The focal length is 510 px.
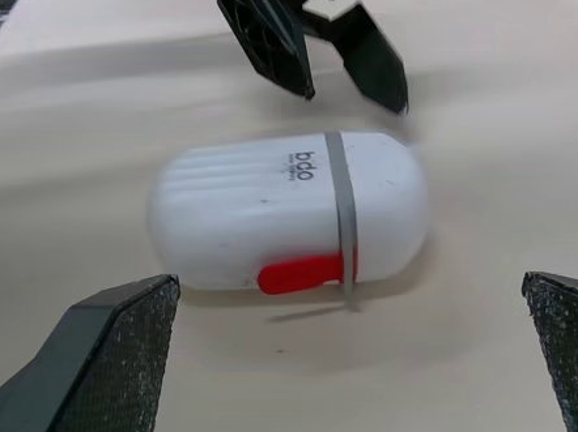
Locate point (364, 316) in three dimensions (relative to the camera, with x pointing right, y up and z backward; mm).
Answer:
(29, -38, -188)

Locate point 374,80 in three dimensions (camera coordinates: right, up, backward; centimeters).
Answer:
(4.5, 7.1, -26.9)

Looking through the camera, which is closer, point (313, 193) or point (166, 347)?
point (166, 347)

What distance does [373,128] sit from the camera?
289 mm

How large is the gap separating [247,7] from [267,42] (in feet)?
0.061

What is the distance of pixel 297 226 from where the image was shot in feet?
0.569

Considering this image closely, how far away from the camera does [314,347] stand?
0.577ft

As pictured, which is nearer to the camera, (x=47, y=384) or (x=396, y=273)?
(x=47, y=384)

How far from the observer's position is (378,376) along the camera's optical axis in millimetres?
163

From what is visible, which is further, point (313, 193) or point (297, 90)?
point (297, 90)

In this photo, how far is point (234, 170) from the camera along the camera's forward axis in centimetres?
19.0

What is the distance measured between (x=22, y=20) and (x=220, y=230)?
429 mm

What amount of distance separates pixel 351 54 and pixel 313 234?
148 millimetres

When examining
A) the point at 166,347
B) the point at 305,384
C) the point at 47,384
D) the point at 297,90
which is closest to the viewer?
the point at 47,384

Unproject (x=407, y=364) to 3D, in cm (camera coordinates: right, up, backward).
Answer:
(4.0, -5.1, -16.6)

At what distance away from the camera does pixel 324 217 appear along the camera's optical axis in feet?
0.567

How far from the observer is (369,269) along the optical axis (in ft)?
0.598

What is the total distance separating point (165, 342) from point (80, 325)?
0.089 feet

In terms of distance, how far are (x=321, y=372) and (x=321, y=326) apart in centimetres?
2.2

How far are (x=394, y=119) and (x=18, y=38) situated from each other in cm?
35.1

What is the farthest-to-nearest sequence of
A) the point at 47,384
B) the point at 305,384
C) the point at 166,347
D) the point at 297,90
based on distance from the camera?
the point at 297,90 → the point at 305,384 → the point at 166,347 → the point at 47,384

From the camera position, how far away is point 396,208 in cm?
17.6

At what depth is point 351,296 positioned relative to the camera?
198 millimetres
